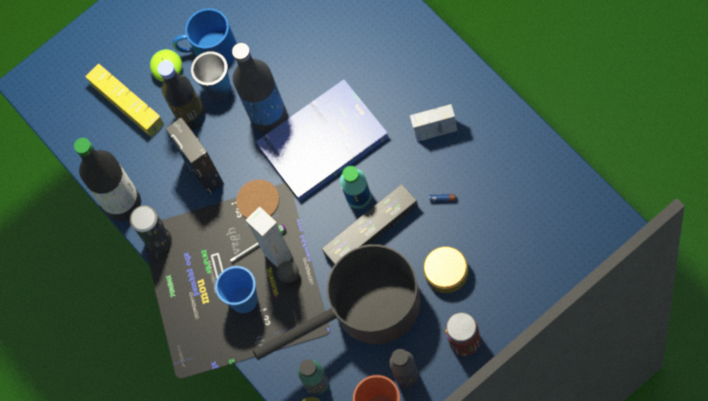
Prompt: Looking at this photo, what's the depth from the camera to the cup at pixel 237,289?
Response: 3.4 metres

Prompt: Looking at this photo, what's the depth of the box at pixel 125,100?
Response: 3.5 metres

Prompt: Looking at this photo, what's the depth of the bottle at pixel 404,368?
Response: 3.2 metres

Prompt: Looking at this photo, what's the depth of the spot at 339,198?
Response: 3.4 metres

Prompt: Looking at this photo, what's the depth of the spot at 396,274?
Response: 3.4 metres

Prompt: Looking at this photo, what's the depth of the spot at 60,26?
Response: 4.6 metres

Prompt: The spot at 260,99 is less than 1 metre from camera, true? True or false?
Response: False

